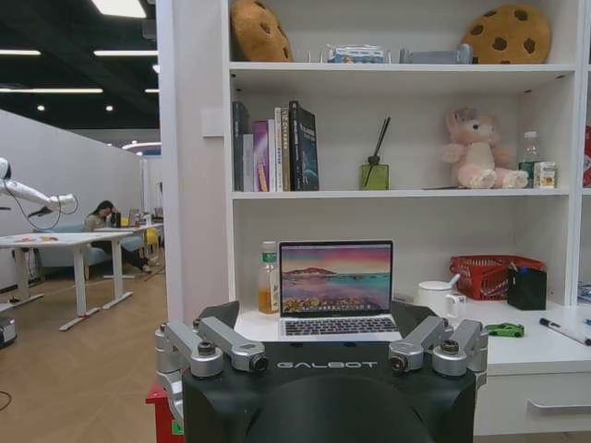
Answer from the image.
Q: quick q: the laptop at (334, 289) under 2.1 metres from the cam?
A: Yes.
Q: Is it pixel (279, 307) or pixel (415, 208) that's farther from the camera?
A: Pixel (415, 208).
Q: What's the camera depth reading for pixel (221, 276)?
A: 1.24 metres.
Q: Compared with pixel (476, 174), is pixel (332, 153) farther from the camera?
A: Yes.
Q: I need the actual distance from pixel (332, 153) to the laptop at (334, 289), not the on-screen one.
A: 0.49 metres.
